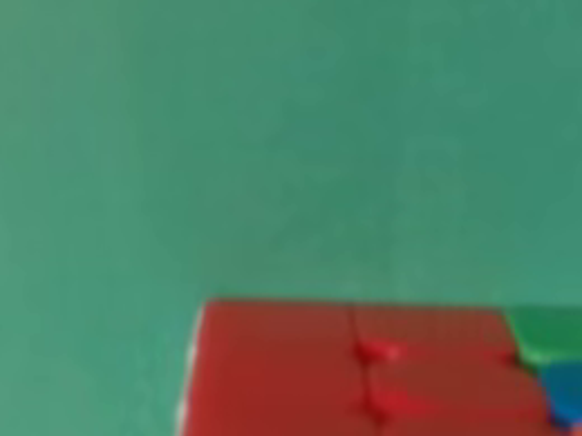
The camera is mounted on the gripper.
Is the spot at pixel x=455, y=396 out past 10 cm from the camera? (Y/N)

Y.

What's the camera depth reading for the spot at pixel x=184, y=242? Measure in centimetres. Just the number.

16.5

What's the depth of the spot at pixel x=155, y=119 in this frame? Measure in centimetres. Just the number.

16.3

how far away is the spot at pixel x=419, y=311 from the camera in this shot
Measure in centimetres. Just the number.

16.5

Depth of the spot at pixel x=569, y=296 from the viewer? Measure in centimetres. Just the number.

16.7

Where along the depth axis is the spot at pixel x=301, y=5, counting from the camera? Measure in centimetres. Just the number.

16.1

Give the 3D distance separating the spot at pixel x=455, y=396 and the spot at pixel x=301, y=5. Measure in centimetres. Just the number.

5.2

